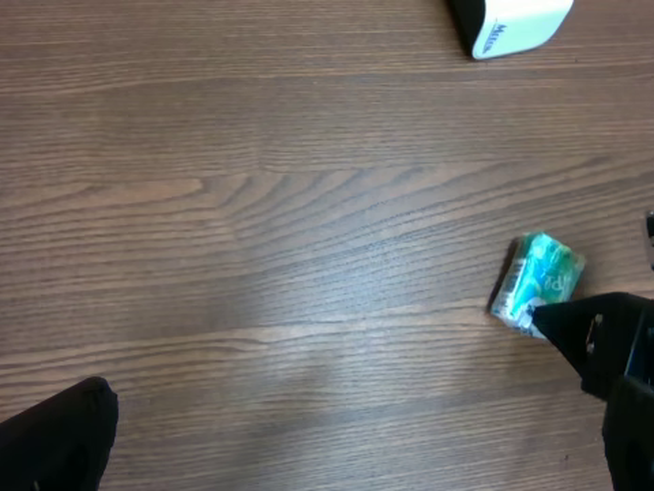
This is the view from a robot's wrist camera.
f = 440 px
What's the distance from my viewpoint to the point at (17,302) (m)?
0.329 metres
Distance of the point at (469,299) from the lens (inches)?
14.3 inches
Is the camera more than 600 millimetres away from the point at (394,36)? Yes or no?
no
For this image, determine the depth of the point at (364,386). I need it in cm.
34.1 centimetres
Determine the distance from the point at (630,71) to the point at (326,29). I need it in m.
0.308 metres
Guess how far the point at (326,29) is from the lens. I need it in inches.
15.8 inches
